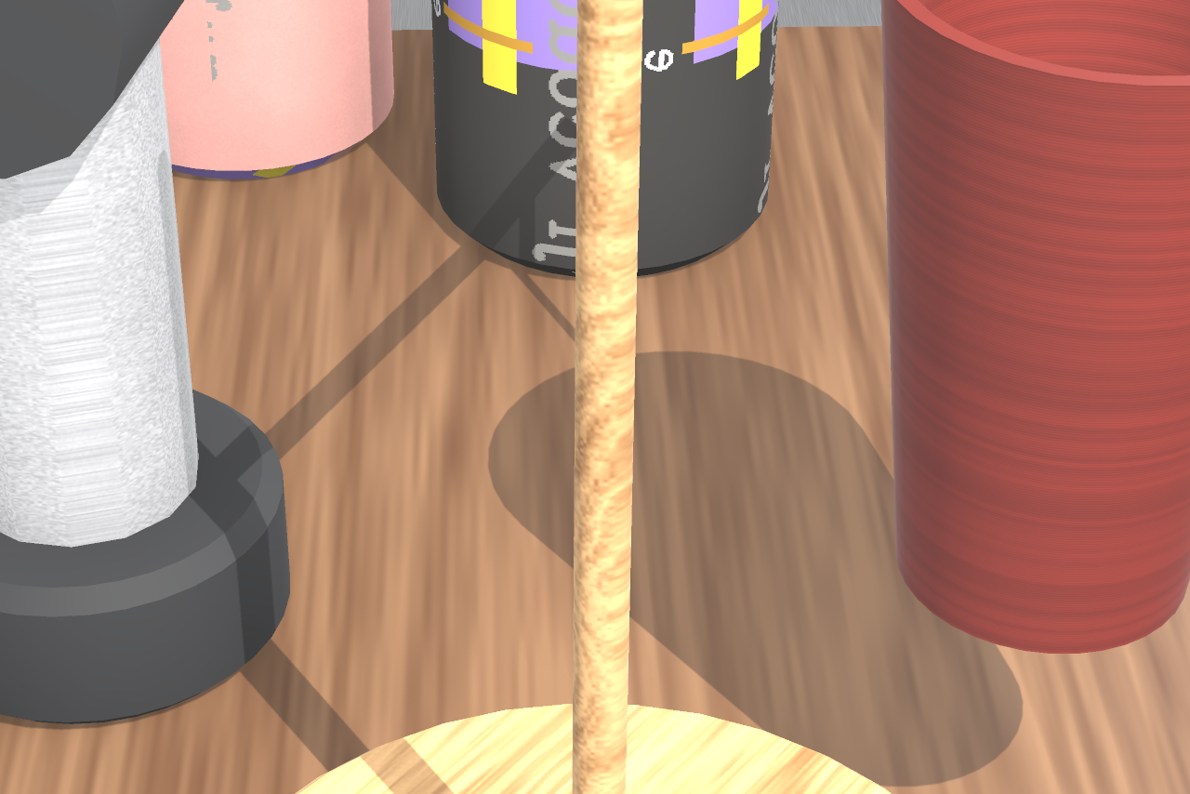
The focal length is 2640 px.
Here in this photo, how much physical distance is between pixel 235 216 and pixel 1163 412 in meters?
0.338

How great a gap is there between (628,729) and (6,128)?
164 mm

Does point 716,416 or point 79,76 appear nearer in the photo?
point 79,76

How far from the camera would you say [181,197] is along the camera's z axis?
70.3 cm

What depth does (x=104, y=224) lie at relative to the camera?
0.485 meters

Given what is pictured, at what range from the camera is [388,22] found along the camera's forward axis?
2.354 feet

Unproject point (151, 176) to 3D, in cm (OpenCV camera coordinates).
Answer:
(-8.3, -4.1, 49.1)

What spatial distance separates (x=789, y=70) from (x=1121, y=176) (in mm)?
387

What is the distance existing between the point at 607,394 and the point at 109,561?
6.73 inches

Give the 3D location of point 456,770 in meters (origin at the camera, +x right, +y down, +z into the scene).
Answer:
(-0.026, 0.071, 0.499)

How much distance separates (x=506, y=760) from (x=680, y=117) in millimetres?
201

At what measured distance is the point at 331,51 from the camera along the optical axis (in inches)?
27.33

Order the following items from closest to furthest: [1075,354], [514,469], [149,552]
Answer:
[1075,354], [149,552], [514,469]

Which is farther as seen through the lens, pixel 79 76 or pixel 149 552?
pixel 149 552

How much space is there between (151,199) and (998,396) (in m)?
0.169

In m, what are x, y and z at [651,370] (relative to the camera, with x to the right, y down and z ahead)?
(0.014, -0.006, 0.637)

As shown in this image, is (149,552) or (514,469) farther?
(514,469)

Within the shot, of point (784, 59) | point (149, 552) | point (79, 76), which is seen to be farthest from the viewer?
point (784, 59)

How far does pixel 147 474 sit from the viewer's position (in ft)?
1.706

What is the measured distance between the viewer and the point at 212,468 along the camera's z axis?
21.37 inches

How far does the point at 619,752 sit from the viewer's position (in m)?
0.421

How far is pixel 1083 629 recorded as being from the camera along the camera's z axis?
0.446m

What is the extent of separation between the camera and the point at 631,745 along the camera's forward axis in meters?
0.506
